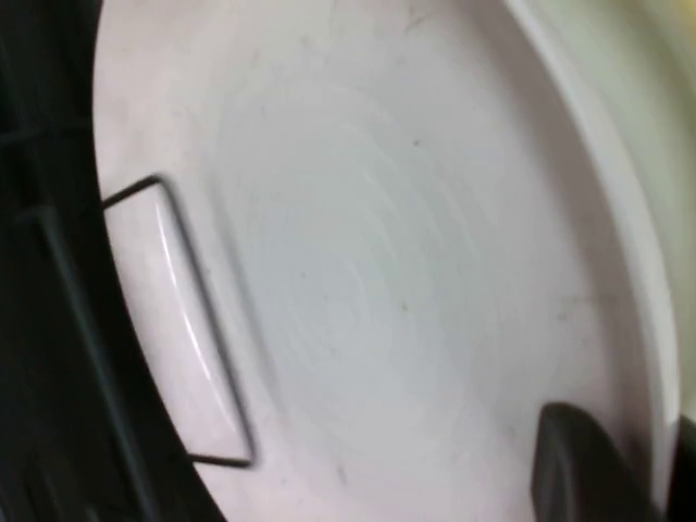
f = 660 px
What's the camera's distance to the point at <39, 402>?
0.250 meters
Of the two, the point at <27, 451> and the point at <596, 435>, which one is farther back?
the point at <27, 451>
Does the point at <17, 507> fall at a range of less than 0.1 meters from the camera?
no
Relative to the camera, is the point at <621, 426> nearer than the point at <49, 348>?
yes
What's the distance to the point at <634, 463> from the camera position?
0.107 meters
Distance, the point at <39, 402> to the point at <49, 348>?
0.021 meters
